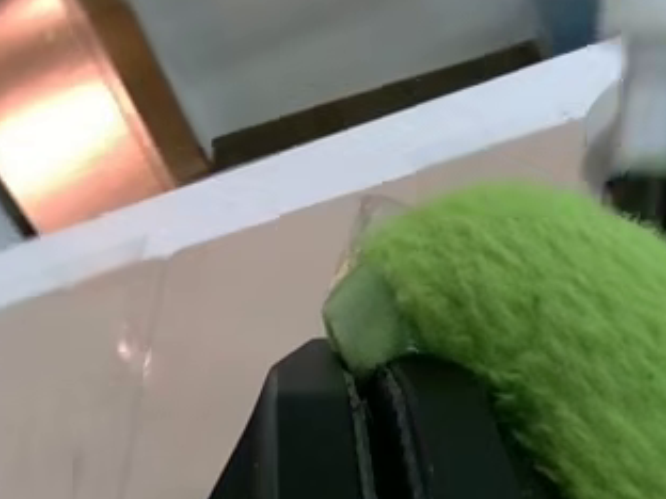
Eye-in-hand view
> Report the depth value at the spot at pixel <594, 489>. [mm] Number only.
70
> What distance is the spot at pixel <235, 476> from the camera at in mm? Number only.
71
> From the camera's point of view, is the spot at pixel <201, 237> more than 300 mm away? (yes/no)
Yes
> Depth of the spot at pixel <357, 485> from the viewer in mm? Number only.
68
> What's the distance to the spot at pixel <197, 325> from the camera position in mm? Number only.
489
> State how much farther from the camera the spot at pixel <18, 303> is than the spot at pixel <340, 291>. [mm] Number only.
503
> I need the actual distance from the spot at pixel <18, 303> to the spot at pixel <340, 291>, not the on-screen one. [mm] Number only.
552
